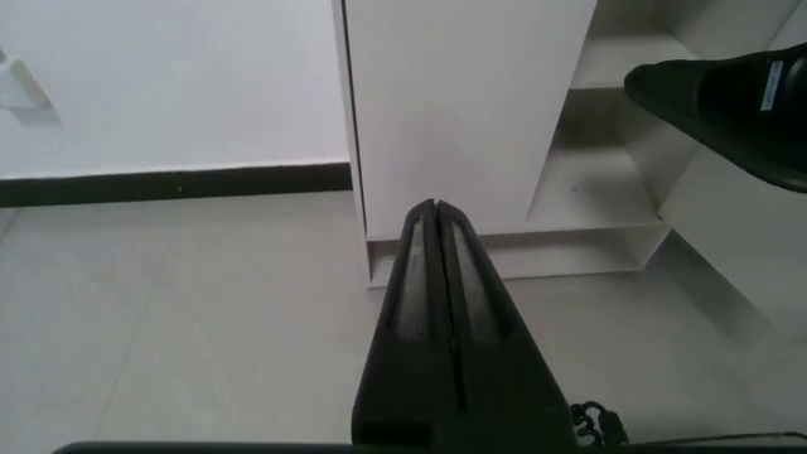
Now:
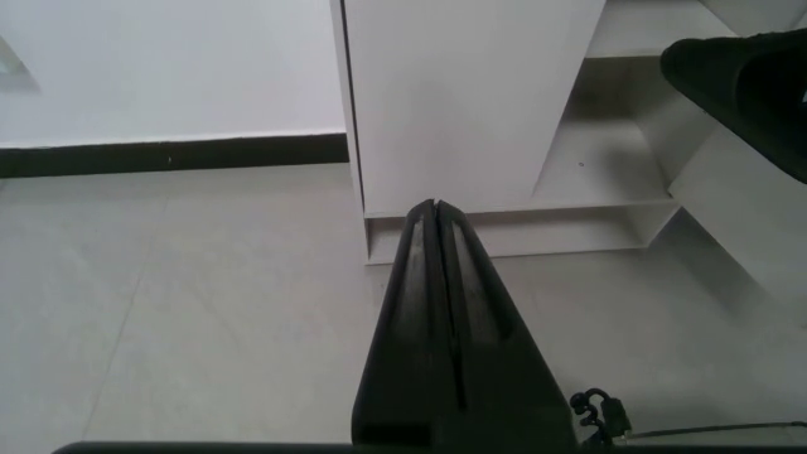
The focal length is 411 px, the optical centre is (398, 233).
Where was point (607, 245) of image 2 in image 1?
[602, 268]
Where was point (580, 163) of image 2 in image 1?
[573, 188]
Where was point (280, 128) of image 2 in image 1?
[286, 157]
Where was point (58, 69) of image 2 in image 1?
[81, 104]
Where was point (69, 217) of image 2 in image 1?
[82, 243]
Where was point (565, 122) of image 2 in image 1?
[556, 149]
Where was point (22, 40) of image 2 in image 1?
[50, 78]
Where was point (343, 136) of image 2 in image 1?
[347, 165]
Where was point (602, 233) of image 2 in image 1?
[597, 257]
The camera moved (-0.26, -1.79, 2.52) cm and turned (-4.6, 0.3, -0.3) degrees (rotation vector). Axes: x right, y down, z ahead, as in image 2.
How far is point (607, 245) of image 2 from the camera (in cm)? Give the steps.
In image 1: (602, 268)
Lens distortion: small
With the camera's turn undone = (602, 268) rotated by (4.6, -0.3, 0.3) degrees = (598, 236)
Disparity in x = 598 - 607 = -9 px, too small to triangulate
Depth by eye ≈ 80.3 cm
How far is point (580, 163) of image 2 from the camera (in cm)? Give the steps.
In image 1: (573, 188)
Lens distortion: small
With the camera's turn undone = (573, 188) rotated by (4.6, -0.3, 0.3) degrees = (573, 155)
Disparity in y = 155 - 163 = -8 px, too small to triangulate
Depth by eye ≈ 71.5 cm
